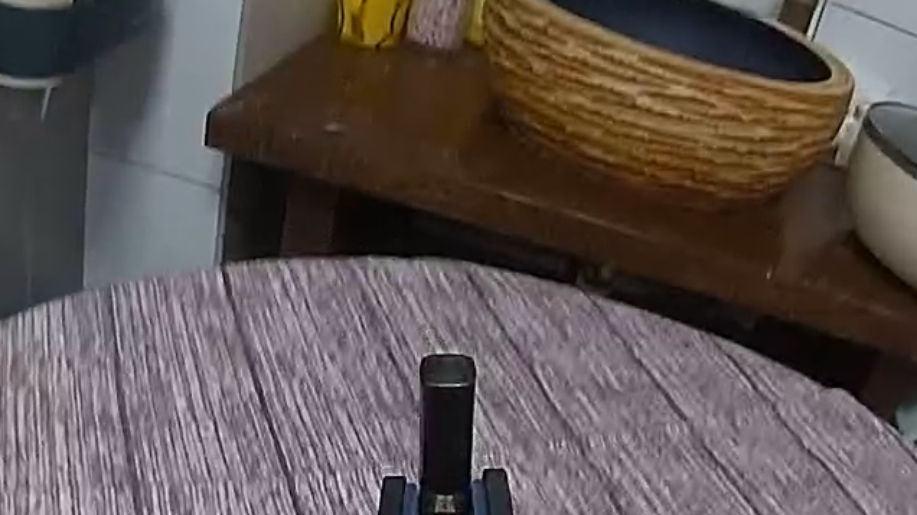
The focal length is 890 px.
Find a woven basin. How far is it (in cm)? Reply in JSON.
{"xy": [668, 87], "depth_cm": 70.4}
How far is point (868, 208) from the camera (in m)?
0.759
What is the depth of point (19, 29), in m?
0.603
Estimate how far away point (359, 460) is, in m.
0.443
